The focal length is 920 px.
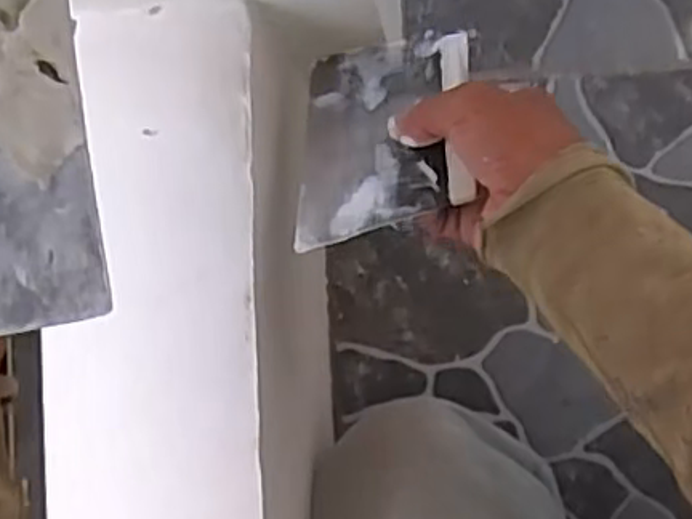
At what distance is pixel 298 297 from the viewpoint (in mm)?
579

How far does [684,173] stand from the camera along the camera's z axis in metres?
0.669

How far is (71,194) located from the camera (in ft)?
0.745

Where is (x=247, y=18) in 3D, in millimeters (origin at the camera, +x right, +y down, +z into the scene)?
(-51, -125, 490)

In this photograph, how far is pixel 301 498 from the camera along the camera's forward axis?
1.826 feet

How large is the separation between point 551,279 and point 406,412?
8.27 inches

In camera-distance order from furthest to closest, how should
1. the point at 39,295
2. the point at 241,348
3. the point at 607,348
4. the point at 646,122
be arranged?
the point at 646,122
the point at 241,348
the point at 607,348
the point at 39,295

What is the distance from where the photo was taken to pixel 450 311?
2.233 ft

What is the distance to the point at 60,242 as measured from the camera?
0.225 m

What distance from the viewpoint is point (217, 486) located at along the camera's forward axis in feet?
1.522

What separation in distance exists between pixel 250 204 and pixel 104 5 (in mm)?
133

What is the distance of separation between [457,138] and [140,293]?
176 mm

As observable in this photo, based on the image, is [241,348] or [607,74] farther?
[607,74]

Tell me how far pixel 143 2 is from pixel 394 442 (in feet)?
0.953

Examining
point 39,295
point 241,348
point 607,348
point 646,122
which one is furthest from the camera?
point 646,122

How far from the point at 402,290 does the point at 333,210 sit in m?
0.215

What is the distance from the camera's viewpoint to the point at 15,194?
0.234 metres

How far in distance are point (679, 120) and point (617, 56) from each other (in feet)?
0.220

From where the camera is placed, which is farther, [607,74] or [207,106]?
[607,74]

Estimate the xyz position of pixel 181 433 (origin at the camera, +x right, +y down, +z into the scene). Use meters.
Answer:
(-0.083, 0.088, 0.467)

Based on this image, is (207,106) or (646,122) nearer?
(207,106)

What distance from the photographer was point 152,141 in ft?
1.603

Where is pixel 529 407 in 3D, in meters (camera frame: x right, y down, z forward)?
(0.135, 0.109, 0.664)
